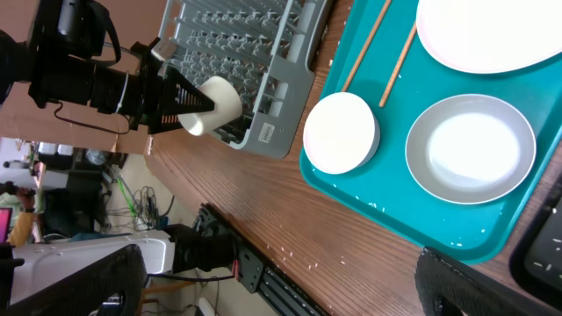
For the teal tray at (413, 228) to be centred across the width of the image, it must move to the left.
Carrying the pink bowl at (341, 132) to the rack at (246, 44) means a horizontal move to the left in the frame.
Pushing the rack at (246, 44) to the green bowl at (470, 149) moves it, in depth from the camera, closer
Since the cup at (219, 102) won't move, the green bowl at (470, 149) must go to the left in the image to meet it.
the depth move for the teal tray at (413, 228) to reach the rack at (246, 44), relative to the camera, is farther
